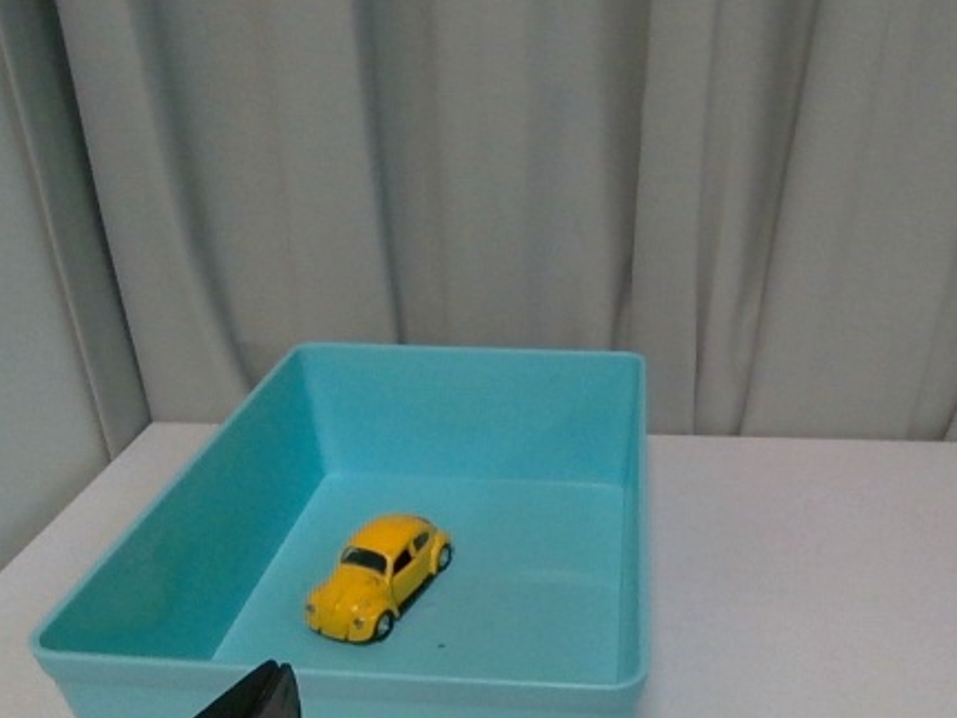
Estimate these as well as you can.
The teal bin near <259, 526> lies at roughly 52.1 cm from the camera.
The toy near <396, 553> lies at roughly 47.7 cm from the camera.
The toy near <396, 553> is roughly 4.6 cm across.
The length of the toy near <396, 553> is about 8.4 cm.
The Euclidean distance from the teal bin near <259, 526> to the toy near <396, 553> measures 10.0 cm.
